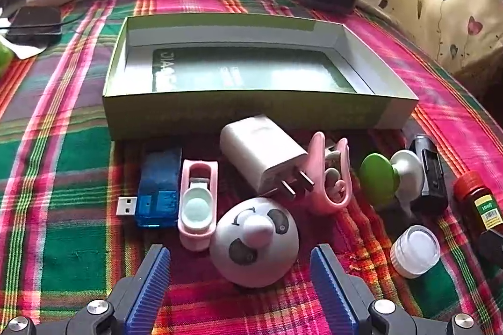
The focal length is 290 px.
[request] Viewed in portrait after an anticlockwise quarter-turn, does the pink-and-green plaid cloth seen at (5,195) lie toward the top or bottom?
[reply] bottom
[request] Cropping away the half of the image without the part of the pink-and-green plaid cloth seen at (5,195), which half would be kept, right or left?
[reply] left
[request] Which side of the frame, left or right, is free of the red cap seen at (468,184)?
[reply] left
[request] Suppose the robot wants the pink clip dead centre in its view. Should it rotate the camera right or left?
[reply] right
